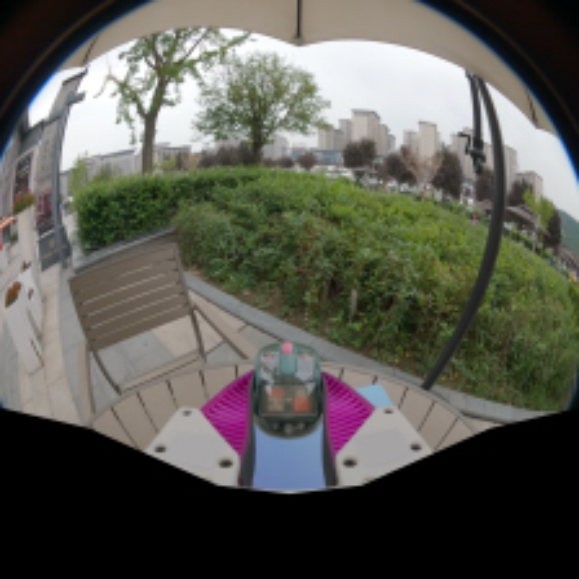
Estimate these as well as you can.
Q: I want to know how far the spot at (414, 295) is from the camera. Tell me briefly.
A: About 1.23 meters.
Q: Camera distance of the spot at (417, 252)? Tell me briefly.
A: Roughly 1.30 meters from the viewpoint.
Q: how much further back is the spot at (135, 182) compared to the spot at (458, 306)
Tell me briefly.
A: 1.05 meters.
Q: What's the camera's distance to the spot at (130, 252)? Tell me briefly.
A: Roughly 2.31 meters.
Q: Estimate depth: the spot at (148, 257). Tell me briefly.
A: It's 0.72 meters away.
